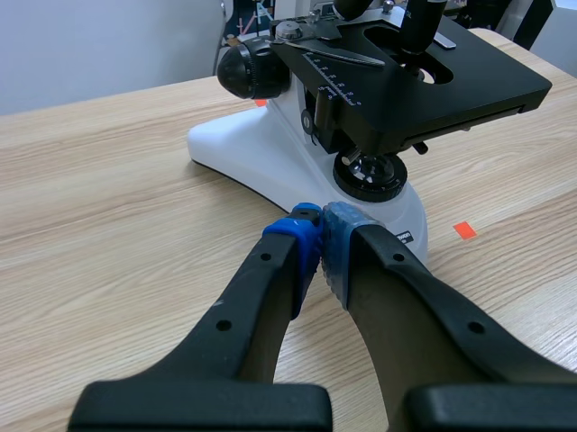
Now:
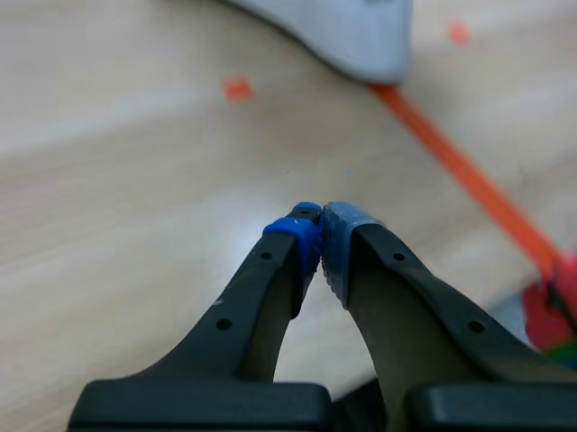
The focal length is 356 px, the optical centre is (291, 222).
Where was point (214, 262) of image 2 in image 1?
out of view
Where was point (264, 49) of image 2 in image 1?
hidden
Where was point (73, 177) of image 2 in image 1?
hidden
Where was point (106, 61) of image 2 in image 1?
[185, 279]
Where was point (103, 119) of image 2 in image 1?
hidden
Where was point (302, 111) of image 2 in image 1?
[342, 338]
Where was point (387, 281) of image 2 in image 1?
on the gripper
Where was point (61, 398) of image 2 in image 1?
out of view
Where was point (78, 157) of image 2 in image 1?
hidden
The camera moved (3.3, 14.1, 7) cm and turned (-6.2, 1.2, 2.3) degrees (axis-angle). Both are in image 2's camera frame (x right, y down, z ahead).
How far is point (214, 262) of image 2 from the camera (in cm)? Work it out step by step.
In image 1: out of view, so can't triangulate
Depth by eye ≈ 17.9 cm
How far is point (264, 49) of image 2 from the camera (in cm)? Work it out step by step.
In image 1: hidden, so can't triangulate
Depth by eye ≈ 27.8 cm
